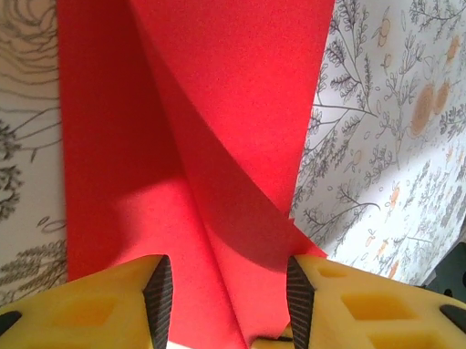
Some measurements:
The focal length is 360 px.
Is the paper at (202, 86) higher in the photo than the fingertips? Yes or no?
yes
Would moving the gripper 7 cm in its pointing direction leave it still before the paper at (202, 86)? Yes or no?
no
